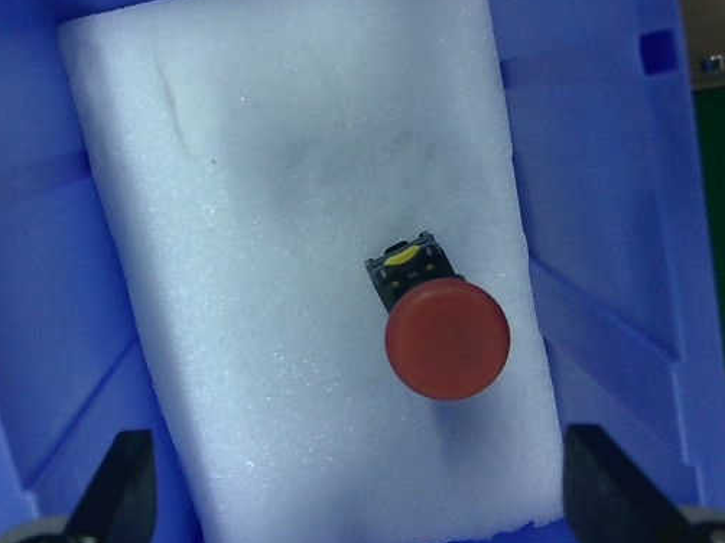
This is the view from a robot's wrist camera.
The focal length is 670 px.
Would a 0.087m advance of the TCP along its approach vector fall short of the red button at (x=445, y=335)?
No.
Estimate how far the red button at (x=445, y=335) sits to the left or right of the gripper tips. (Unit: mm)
Right: 31mm.
